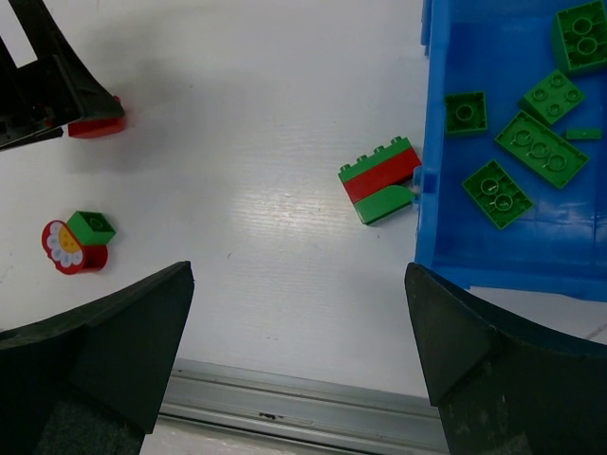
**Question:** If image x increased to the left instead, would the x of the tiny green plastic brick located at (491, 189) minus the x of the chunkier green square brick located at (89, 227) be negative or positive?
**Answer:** negative

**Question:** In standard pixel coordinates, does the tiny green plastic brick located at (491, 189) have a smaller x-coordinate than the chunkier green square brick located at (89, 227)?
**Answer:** no

